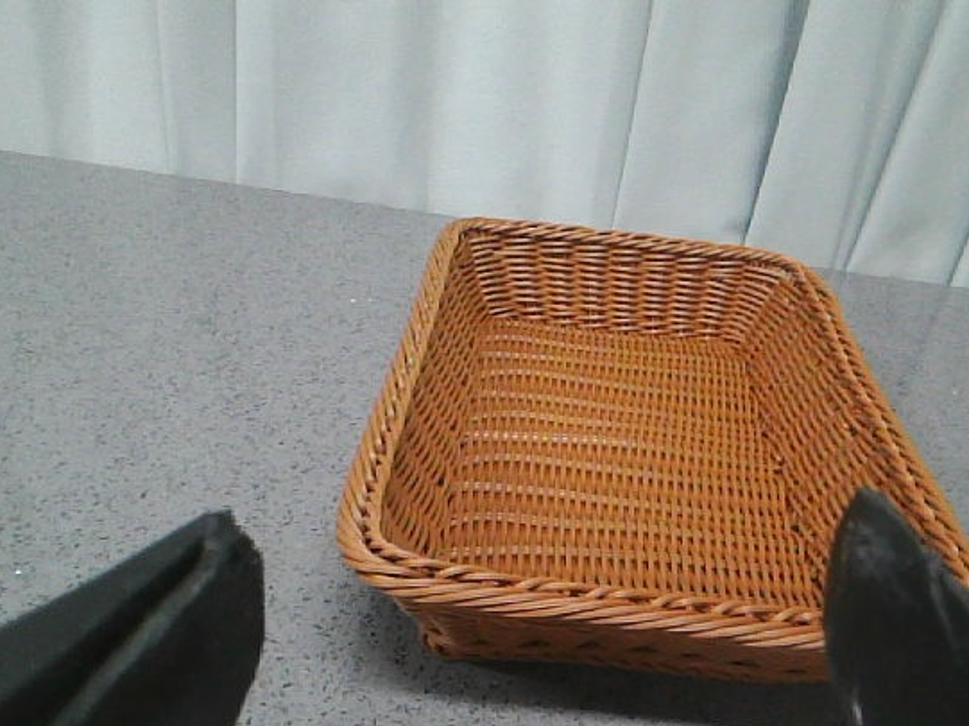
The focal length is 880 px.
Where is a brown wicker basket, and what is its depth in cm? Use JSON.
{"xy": [620, 431], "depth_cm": 48.4}
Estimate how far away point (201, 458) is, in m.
0.433
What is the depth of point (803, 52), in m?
0.665
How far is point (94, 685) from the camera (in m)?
0.070
